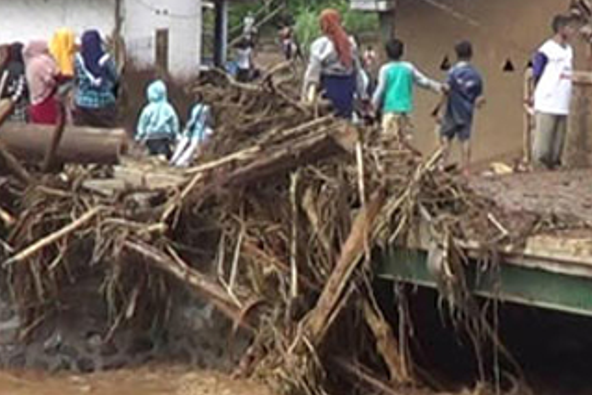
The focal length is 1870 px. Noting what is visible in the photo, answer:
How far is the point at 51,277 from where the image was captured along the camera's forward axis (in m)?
15.4

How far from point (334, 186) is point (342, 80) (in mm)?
3183

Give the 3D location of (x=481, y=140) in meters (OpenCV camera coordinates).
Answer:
(2.02, -0.63, 20.35)

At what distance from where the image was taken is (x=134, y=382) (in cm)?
1549

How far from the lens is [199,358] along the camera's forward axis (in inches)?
620

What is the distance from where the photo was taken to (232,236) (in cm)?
1474

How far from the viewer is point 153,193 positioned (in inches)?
600

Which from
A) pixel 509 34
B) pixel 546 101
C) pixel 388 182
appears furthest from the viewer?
pixel 509 34

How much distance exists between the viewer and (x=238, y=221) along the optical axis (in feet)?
48.3

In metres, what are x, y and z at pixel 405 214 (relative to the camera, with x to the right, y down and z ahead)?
(0.79, 0.12, 13.55)

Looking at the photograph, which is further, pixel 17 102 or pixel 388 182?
pixel 17 102

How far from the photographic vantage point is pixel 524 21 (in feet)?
65.4

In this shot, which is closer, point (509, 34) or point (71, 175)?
point (71, 175)

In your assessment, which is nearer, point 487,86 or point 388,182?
point 388,182

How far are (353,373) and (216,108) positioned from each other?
2712mm

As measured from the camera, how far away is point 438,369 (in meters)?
14.9

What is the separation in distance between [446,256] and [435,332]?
7.03 ft

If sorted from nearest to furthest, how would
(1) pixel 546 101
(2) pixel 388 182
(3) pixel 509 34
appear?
(2) pixel 388 182 → (1) pixel 546 101 → (3) pixel 509 34

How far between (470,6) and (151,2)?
455 inches

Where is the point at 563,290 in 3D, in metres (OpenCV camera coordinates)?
(1.81, 0.63, 12.64)

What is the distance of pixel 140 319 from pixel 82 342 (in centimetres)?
52

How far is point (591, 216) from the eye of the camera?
13625 millimetres

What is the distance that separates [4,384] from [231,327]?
1.91 meters
